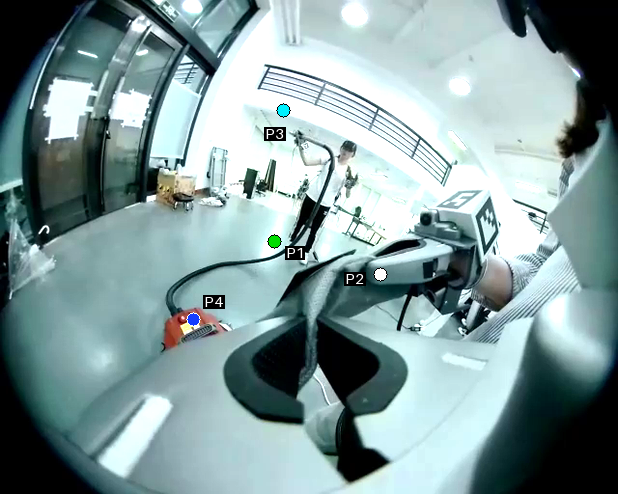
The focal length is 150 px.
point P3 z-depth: 2.9 m.
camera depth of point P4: 0.4 m.
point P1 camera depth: 2.2 m.
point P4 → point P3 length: 4.5 m.
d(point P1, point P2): 2.1 m.
